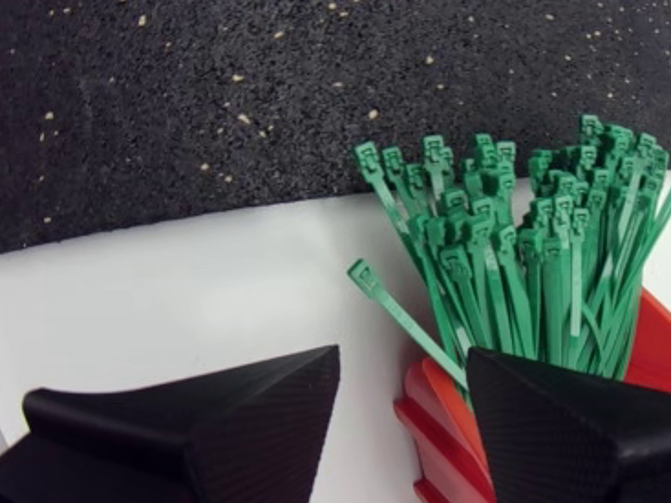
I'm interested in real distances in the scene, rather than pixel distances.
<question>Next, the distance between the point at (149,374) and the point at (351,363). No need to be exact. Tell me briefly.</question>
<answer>Roughly 0.11 m in a straight line.</answer>
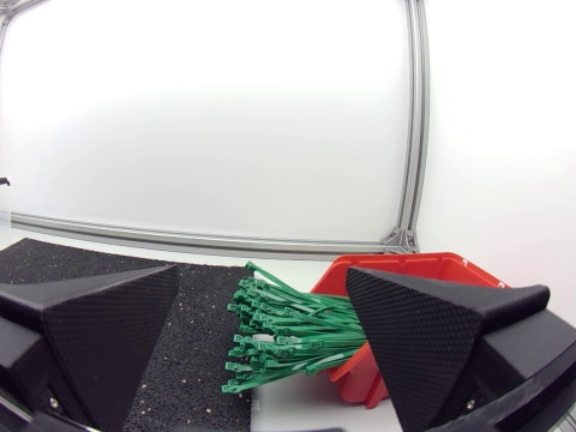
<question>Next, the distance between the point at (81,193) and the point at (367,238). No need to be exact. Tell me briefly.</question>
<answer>Roughly 0.76 m in a straight line.</answer>
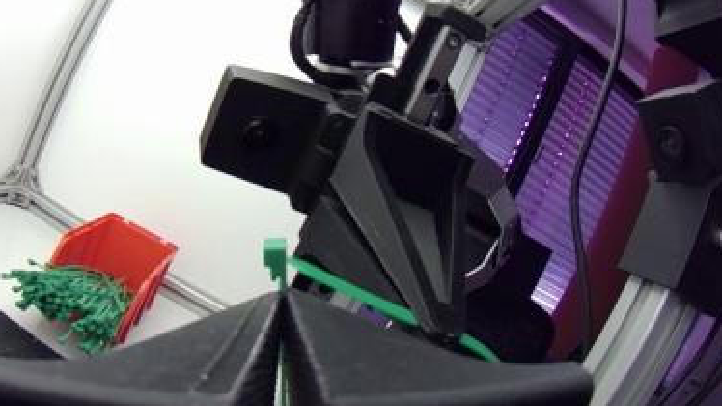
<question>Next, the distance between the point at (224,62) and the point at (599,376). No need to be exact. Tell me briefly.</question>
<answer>Roughly 0.80 m in a straight line.</answer>
